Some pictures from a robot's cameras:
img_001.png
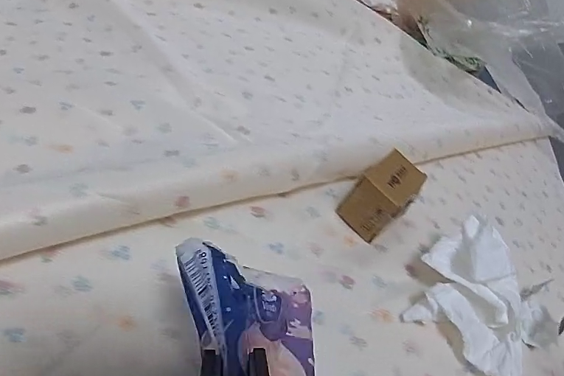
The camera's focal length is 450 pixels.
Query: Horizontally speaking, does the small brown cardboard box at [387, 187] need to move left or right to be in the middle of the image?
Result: left
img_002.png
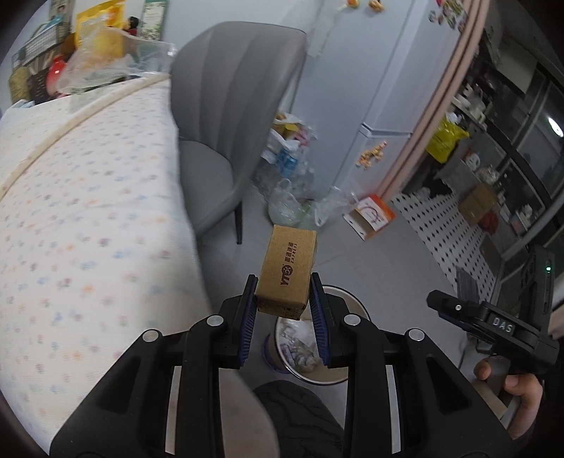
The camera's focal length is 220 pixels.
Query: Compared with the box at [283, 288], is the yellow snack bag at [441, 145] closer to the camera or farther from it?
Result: farther
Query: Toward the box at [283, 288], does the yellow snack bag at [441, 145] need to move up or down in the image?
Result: down
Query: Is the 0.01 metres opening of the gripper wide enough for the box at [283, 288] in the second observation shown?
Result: Nope.
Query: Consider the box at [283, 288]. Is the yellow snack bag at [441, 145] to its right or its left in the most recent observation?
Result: right
